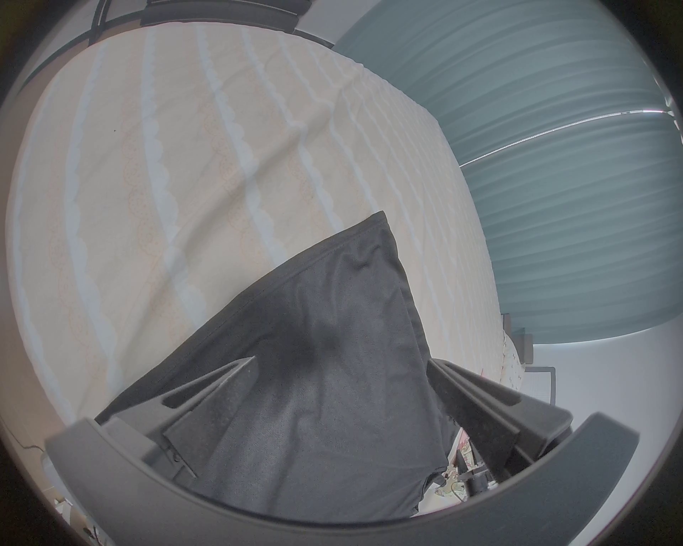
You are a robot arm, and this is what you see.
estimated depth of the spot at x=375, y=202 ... 24.9 centimeters.
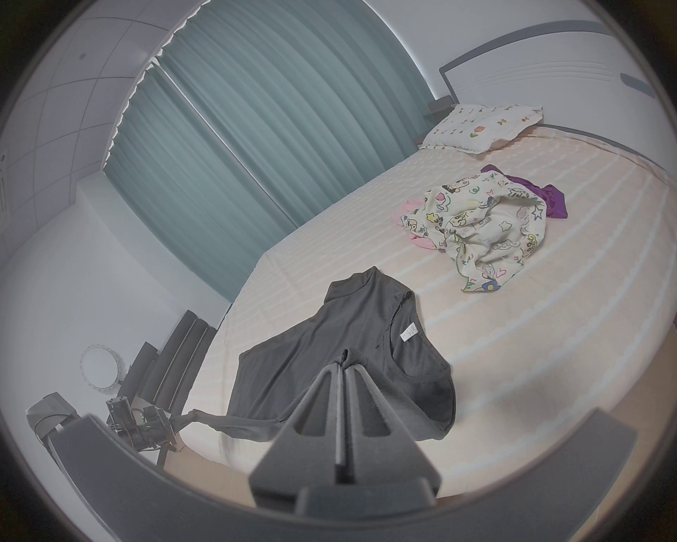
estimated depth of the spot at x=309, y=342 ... 43.5 centimeters.
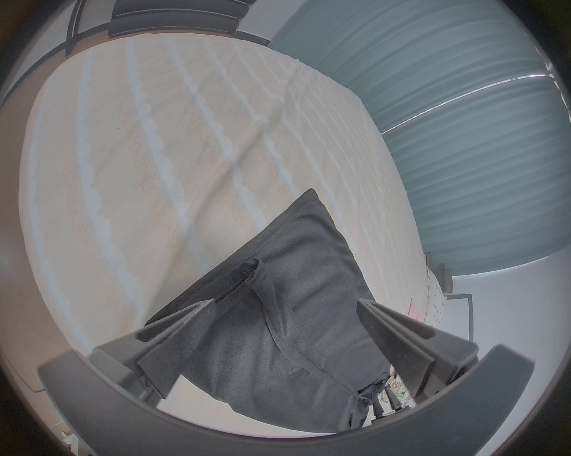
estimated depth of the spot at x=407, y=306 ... 51.7 centimeters.
